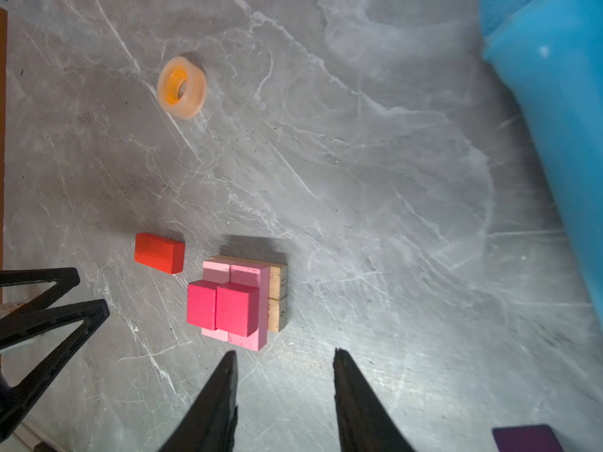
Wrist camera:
I'm curious how wide the red brick at (160, 252) is. Approximately 3.3 cm.
Which is the more distant of the red brick at (160, 252) and the blue tube at (578, 176)? The red brick.
